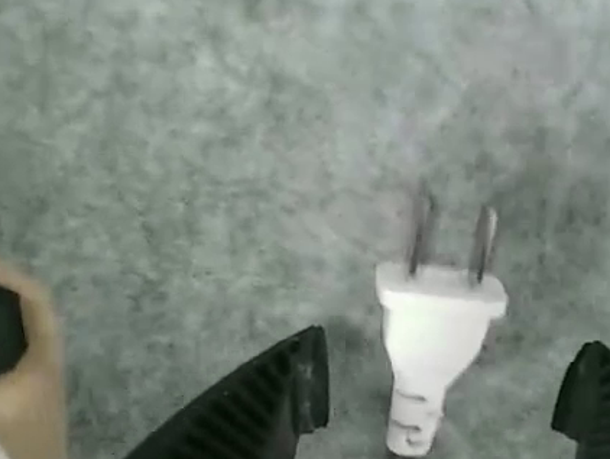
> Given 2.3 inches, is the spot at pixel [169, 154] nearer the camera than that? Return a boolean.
False
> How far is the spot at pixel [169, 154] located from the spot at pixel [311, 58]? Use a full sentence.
distance from the spot at pixel [169, 154] to the spot at pixel [311, 58] is roughly 1.2 inches
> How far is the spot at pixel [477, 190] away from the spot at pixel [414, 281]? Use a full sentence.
Measured in 3D, the distance from the spot at pixel [477, 190] to the spot at pixel [414, 281] is 0.8 inches.
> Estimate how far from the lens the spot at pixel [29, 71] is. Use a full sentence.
Relative to the camera, the spot at pixel [29, 71] sits at a depth of 4.5 inches.
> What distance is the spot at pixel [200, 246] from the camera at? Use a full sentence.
The distance between the camera and the spot at pixel [200, 246] comes out to 5.0 inches.
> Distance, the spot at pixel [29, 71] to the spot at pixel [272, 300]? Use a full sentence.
The actual distance between the spot at pixel [29, 71] and the spot at pixel [272, 300] is close to 2.3 inches.
